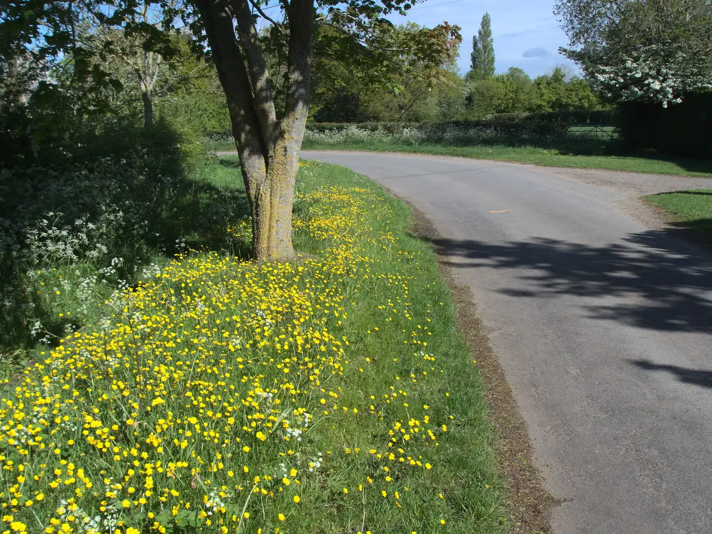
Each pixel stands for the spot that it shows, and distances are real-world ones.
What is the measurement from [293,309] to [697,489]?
11.8 feet

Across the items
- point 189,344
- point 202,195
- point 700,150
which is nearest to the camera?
point 189,344

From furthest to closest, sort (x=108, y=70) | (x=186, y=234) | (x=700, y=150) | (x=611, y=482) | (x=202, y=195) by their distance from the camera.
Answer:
(x=700, y=150) > (x=108, y=70) > (x=202, y=195) > (x=186, y=234) > (x=611, y=482)

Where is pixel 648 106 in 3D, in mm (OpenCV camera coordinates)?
(12439, -6839, 24051)

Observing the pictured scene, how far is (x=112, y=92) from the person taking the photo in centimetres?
1655

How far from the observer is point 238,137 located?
7700 mm

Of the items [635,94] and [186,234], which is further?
[635,94]

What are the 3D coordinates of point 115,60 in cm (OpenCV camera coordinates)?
(-687, -589, 1628)

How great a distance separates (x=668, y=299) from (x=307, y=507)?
5.58 m

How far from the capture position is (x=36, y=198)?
353 inches

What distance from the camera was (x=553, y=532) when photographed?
332cm

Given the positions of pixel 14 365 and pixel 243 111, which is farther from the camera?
pixel 243 111

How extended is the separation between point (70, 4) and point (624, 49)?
78.3 feet

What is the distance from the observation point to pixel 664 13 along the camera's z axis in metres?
23.2

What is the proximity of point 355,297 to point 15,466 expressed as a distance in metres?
3.85

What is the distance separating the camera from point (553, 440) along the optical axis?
4.22 m

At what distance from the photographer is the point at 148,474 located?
3066 millimetres

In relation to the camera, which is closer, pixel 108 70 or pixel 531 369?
pixel 531 369

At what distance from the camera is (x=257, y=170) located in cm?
767

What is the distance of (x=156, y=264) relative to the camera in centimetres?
751

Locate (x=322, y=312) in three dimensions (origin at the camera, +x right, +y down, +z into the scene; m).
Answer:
(-0.35, 0.47, 5.87)

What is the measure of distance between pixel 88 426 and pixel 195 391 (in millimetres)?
764

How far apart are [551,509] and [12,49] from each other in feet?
21.5
